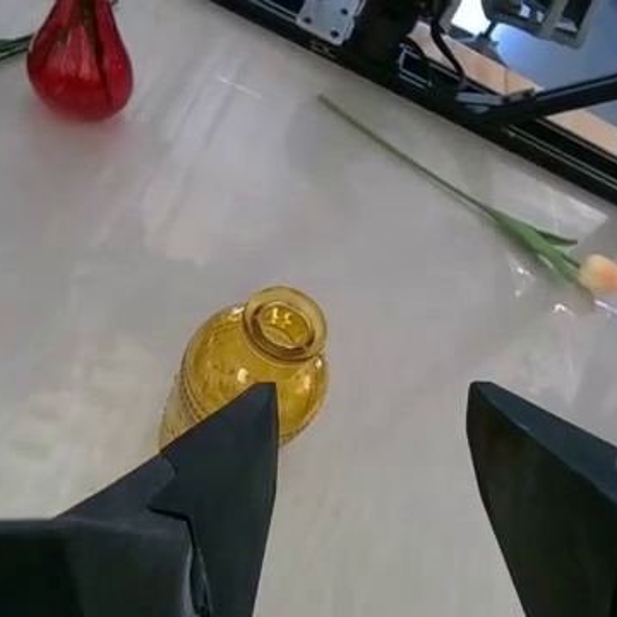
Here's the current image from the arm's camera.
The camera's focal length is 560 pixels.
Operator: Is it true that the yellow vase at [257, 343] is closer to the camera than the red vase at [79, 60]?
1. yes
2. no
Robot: 1
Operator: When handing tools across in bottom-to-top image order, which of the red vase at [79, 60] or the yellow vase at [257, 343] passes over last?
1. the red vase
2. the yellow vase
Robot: 1
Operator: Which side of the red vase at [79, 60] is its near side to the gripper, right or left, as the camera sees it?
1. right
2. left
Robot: 1
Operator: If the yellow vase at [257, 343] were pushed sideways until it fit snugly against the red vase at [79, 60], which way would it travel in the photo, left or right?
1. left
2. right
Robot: 1
